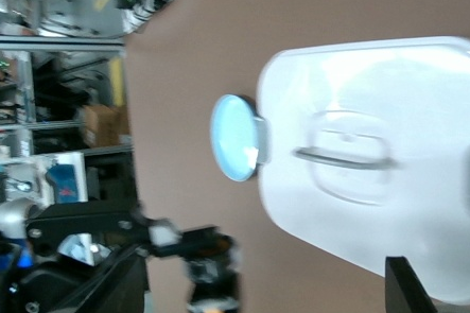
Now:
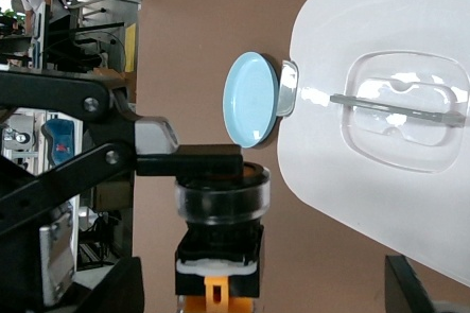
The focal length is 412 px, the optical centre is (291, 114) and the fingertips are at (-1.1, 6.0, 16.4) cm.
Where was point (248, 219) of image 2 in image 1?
[226, 272]
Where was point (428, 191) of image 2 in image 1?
[374, 219]
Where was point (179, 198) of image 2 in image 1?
[185, 268]
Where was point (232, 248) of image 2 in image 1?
[220, 291]
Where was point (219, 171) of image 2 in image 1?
[206, 248]
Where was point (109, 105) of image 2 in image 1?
[133, 222]
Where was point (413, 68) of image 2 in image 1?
[354, 123]
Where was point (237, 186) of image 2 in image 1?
[217, 254]
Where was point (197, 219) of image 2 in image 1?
[197, 277]
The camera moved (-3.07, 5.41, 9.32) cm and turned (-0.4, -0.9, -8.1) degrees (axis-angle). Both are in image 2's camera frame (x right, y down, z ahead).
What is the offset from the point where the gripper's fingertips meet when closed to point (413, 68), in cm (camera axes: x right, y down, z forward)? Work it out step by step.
In image 1: (354, 123)
Lens distortion: small
Corrected for the turn = (354, 123) rotated by (0.4, 0.9, 8.1) degrees = (359, 129)
Shift in y = 129 − 68 = 61 px
Pixels from centre = 129 − 114 = 15 px
Depth = (focal length × move down − pixels from centre × move ahead) ÷ shift = (412 × 5.41 − 15 × 9.32) ÷ 61 = (2228.92 − 139.8) ÷ 61 = 2089.12 ÷ 61 = 34.2 cm
Right of the camera = (x − centre x) × depth ÷ focal length = (413 − 291) × 34.2 ÷ 412 = 10.1 cm
Down from the camera = (y − centre y) × depth ÷ focal length = (68 − 114) × 34.2 ÷ 412 = -3.8 cm
Offset = (right, down, depth) − fingertips = (10.1, -3.8, 34.2) − (-1.1, 6.0, 16.4) = (11.2, -9.8, 17.8) cm
If I closed now, would that point be between the fingertips? no
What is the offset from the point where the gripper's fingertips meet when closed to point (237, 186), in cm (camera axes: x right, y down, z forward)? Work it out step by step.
In image 1: (217, 254)
Lens distortion: small
Corrected for the turn = (217, 254) rotated by (0.4, 0.9, 8.1) degrees = (205, 239)
Shift in y = 239 − 186 = 53 px
Pixels from centre = 239 − 114 = 125 px
Depth = (focal length × move down − pixels from centre × move ahead) ÷ shift = (412 × 5.41 − 125 × 9.32) ÷ 53 = (2228.92 − 1165) ÷ 53 = 1063.92 ÷ 53 = 20.1 cm
Right of the camera = (x − centre x) × depth ÷ focal length = (237 − 291) × 20.1 ÷ 412 = -2.6 cm
Down from the camera = (y − centre y) × depth ÷ focal length = (186 − 114) × 20.1 ÷ 412 = 3.5 cm
Offset = (right, down, depth) − fingertips = (-2.6, 3.5, 20.1) − (-1.1, 6.0, 16.4) = (-1.5, -2.5, 3.7) cm
If I closed now, would that point be between the fingertips? no
